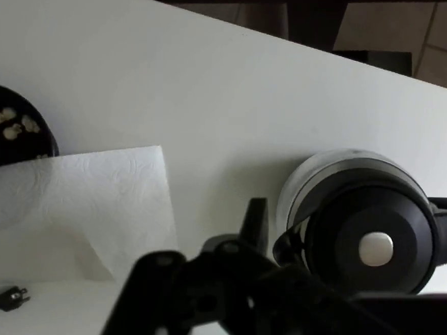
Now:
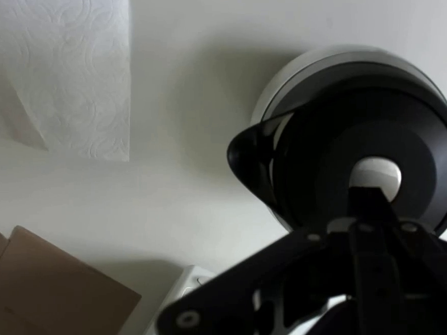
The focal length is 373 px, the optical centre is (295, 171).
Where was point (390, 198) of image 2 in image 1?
[389, 257]
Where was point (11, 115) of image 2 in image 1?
[85, 260]
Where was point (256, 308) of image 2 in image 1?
on the gripper
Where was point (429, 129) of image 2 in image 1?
[404, 207]
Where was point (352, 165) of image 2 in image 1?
[358, 241]
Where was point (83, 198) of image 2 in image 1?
hidden
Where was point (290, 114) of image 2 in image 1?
[308, 217]
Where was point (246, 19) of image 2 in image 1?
[252, 142]
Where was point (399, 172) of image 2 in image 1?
[390, 238]
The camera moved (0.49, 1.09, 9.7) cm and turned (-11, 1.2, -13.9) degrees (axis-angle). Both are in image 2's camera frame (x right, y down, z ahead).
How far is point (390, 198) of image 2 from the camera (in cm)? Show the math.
Match in image 1: (389, 257)
Lens distortion: small
Without the rotation = (389, 257) rotated by (11, -1.2, 13.9) degrees = (364, 203)
Disparity in x = 364 - 390 = -26 px
Pixels from centre = 364 - 295 = 69 px
Depth = (focal length × move right - pixels from centre × move ahead) / disparity = (373 × 0.49 - 69 × 9.7) / (-26) = (182.77 - 669.3) / (-26) = -486.53 / (-26) = 18.7 cm
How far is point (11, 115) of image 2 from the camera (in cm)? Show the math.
Match in image 1: (85, 260)
Lens distortion: small
Without the rotation = (85, 260) rotated by (11, -1.2, 13.9) degrees = (71, 135)
Disparity in x = 71 - 11 = 60 px
Pixels from centre = 71 - 295 = -224 px
Depth = (focal length × move right - pixels from centre × move ahead) / disparity = (373 × 0.49 - (-224) × 9.7) / 60 = (182.77 - (-2172.8)) / 60 = 2355.57 / 60 = 39.3 cm
